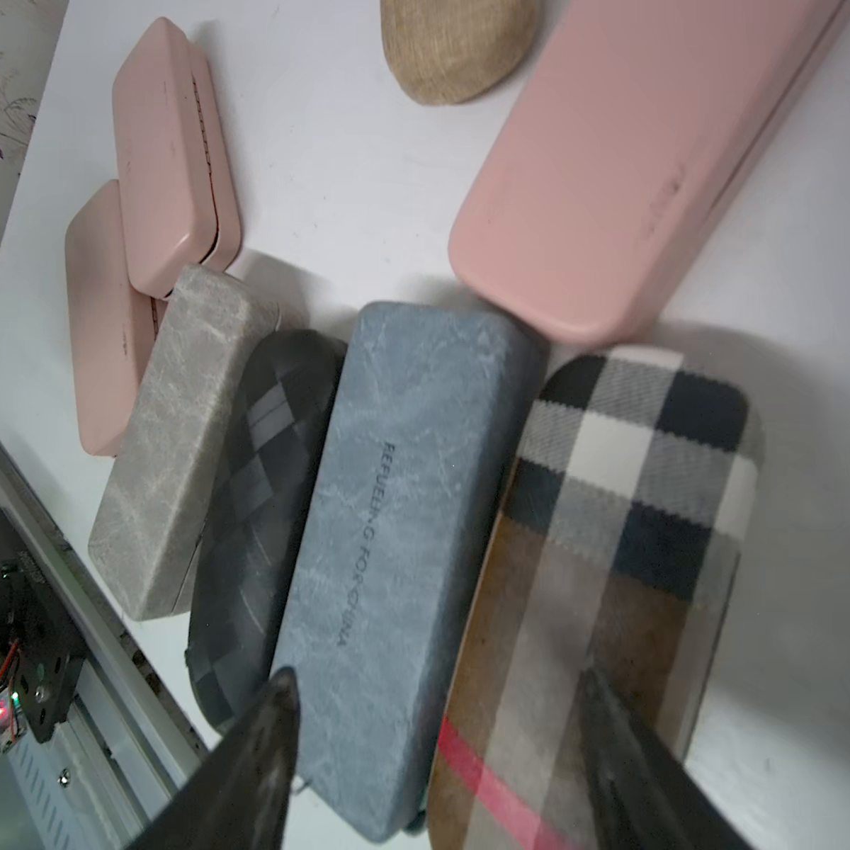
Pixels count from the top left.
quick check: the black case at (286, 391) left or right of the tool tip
left
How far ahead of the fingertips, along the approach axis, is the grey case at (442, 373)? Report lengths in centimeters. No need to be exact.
around 8 cm
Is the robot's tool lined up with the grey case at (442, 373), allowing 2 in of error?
yes
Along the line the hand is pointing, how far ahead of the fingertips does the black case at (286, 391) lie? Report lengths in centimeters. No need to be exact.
around 11 cm
